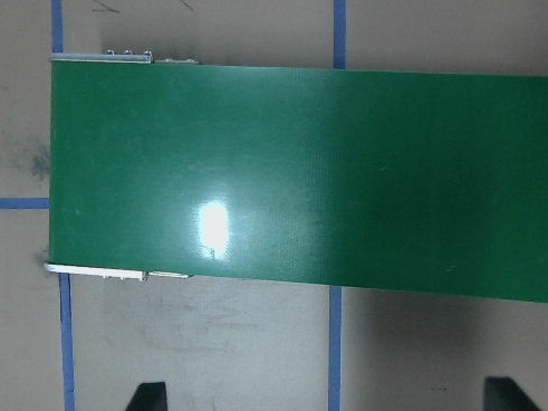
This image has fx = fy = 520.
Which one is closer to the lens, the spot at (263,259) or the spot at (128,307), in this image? spot at (263,259)
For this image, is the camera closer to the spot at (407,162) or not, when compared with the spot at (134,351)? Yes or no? Yes
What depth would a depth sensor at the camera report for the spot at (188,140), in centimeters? 37.5
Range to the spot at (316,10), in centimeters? 42.0
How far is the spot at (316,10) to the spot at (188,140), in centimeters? 15.5
